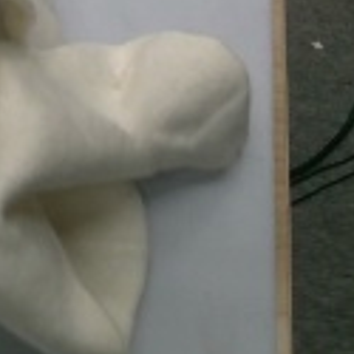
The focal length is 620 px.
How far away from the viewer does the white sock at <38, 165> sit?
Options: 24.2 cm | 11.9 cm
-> 11.9 cm
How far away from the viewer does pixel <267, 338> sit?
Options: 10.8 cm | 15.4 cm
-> 15.4 cm
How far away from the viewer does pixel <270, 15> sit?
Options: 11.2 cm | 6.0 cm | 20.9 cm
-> 20.9 cm
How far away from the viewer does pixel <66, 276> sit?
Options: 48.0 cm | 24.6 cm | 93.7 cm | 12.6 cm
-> 12.6 cm
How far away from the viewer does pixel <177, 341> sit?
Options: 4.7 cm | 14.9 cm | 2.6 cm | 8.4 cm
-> 14.9 cm
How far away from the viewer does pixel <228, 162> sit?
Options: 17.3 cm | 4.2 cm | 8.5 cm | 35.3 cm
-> 17.3 cm
